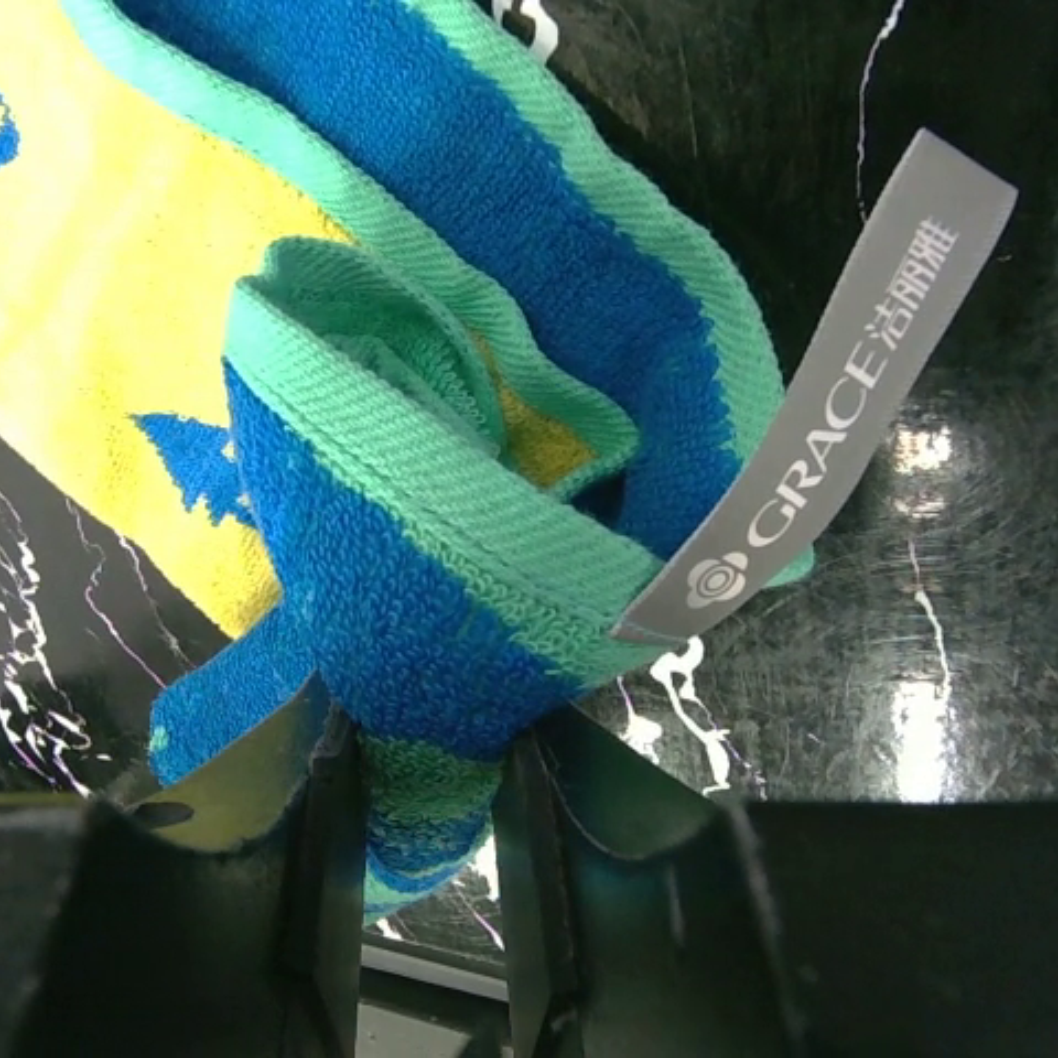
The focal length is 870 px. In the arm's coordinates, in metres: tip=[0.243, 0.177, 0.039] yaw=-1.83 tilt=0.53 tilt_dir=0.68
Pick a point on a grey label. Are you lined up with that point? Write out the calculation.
Grey label: pixel (821, 463)
Spot straight below the gripper: (497, 560)
Error right in the image ≈ 0.053 m
Error up in the image ≈ 0.057 m
Image right, in the arm's axes = (cos(yaw), sin(yaw)) = (cos(-1.83), sin(-1.83)) = (-0.256, -0.967)
Image up, in the arm's axes = (-sin(yaw), cos(yaw)) = (0.967, -0.256)
Move = error right × image right + error up × image up = 0.053 × (-0.256, -0.967) + 0.057 × (0.967, -0.256) = (0.042, -0.066) m
Goal = tip + move = (0.243, 0.177) + (0.042, -0.066) = (0.285, 0.111) m
Distance to move = √(0.042² + (-0.066)²) = 0.078 m
Lined up (within 0.02 m)? 0.078 ≥ 0.02, so no
